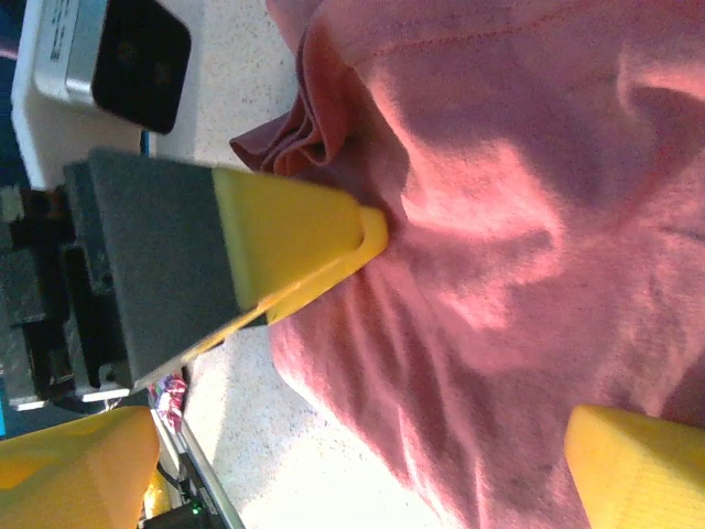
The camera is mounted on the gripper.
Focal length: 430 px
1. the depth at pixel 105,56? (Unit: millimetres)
137
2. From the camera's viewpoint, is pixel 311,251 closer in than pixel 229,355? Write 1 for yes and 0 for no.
1
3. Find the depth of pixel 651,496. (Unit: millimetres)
68
